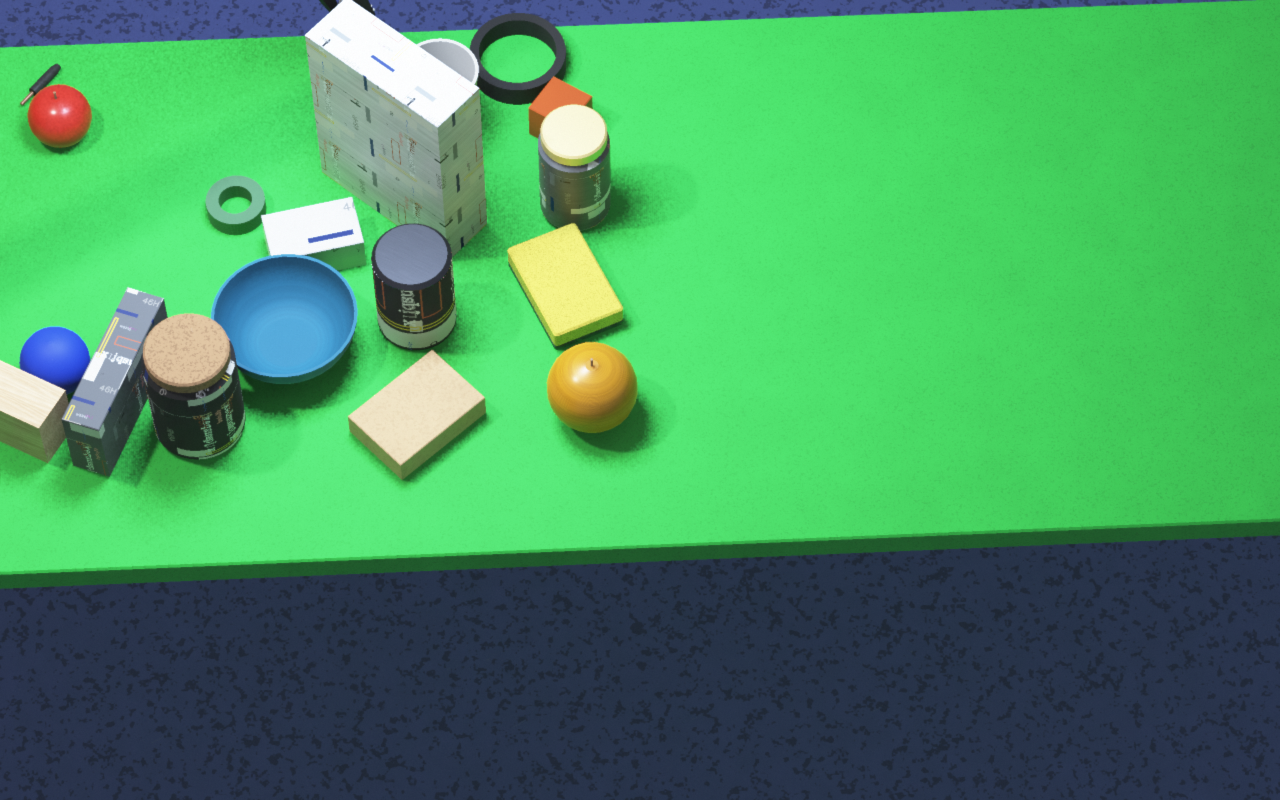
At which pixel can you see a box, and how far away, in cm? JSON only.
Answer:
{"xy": [397, 125], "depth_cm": 334.6}

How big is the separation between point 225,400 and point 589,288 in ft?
1.204

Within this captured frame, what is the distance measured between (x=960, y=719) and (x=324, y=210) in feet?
3.222

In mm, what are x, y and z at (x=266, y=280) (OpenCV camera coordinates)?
(-350, -112, 3434)

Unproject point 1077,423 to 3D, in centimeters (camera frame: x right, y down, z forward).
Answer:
(40.4, 2.2, 338.7)

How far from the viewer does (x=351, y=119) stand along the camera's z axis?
3404mm

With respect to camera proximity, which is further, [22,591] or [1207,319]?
[22,591]

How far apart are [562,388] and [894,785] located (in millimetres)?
820

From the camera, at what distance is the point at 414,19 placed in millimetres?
4479

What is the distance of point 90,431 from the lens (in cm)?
329.0

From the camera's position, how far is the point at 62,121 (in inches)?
137.94

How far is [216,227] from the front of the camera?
349.4cm

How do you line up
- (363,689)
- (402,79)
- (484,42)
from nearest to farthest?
(402,79) < (484,42) < (363,689)

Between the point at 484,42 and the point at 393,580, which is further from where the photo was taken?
the point at 393,580

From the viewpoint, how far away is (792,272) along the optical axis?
347.3 cm

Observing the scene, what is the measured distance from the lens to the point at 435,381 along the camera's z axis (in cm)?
337.6

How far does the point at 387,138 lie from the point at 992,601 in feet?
3.384

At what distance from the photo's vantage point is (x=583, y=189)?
3.433 metres
